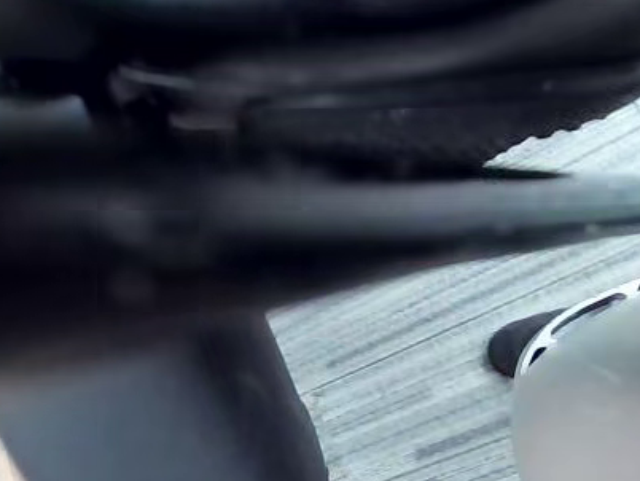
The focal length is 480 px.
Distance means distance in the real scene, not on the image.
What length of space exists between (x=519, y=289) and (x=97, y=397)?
0.597 meters

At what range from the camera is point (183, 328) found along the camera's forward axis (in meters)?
0.052

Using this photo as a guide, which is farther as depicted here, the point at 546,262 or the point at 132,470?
the point at 546,262

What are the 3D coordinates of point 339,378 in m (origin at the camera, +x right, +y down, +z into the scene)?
(0.027, 0.185, 0.631)

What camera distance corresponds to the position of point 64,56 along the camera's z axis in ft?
0.149

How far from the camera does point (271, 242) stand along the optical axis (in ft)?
0.209

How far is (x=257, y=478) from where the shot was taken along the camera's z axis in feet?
0.197

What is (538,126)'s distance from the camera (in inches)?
2.72

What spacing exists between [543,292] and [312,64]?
1.942ft

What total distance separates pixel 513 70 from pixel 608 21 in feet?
0.036

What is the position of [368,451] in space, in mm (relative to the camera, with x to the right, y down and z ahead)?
(63, 272, 596)

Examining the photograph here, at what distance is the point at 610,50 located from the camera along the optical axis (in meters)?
0.060

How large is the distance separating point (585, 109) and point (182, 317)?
0.062m

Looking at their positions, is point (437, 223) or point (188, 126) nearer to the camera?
point (188, 126)

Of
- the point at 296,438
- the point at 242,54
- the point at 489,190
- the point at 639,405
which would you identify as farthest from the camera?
the point at 639,405

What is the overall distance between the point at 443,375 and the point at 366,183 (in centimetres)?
57.0

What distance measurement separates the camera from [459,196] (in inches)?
3.11

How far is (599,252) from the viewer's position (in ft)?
1.843

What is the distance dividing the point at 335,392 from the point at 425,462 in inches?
5.63

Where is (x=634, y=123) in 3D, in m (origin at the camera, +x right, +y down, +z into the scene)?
(0.364, -0.134, 0.581)

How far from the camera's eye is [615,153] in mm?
580

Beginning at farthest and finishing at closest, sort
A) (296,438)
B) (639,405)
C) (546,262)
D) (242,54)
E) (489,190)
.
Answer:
(546,262) > (639,405) > (489,190) > (296,438) > (242,54)
